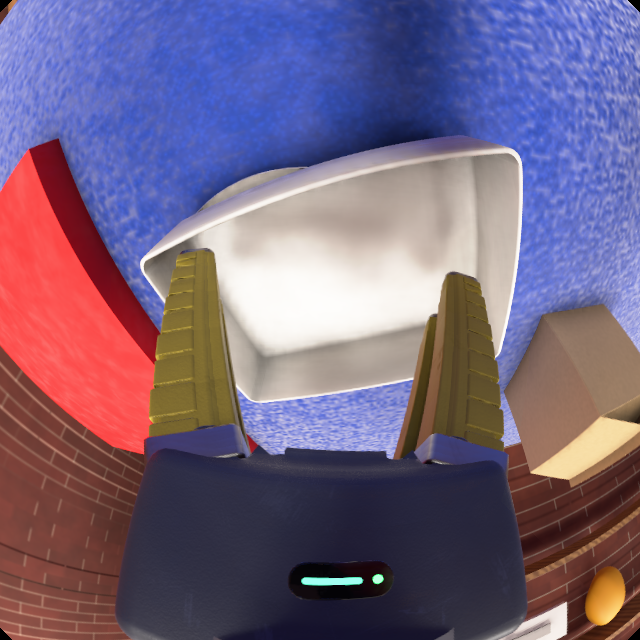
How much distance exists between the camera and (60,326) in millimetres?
245

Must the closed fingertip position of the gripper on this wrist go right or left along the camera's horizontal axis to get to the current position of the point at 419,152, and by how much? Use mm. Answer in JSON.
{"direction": "right", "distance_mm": 41}

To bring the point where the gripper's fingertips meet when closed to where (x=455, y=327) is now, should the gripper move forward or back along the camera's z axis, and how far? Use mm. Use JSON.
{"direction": "back", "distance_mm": 50}

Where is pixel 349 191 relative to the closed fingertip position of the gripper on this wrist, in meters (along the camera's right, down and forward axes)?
(0.014, -0.067, 0.014)

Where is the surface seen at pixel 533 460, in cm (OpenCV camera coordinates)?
(30.3, 19.9, 25.7)

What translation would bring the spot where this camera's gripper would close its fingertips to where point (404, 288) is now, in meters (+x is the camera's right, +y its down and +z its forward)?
(0.064, -0.009, 0.065)

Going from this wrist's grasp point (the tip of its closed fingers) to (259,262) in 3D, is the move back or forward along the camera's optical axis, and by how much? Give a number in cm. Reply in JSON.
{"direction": "forward", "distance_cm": 5.4}

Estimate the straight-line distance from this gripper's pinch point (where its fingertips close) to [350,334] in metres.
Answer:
0.110

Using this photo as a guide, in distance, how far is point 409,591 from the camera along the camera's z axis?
2.9 centimetres

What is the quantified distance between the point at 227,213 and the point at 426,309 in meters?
0.180

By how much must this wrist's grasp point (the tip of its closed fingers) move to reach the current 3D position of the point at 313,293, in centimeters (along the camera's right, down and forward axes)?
(-1.1, -0.5, 7.2)

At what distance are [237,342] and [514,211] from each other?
22.9cm

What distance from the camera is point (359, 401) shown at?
0.382 m

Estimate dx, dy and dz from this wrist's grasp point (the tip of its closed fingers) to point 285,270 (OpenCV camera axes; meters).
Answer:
(-0.032, -0.022, 0.058)

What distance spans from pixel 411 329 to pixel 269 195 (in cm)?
17.4

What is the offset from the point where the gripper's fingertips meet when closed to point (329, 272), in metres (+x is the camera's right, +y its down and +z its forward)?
(0.002, -0.020, 0.058)

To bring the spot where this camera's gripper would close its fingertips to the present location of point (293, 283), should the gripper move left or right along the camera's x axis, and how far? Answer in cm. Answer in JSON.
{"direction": "left", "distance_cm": 2.7}

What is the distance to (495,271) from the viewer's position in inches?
6.12

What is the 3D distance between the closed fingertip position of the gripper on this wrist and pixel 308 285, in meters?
0.070

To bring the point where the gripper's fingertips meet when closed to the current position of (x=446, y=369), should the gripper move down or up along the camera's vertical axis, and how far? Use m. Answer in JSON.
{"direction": "down", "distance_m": 0.033}
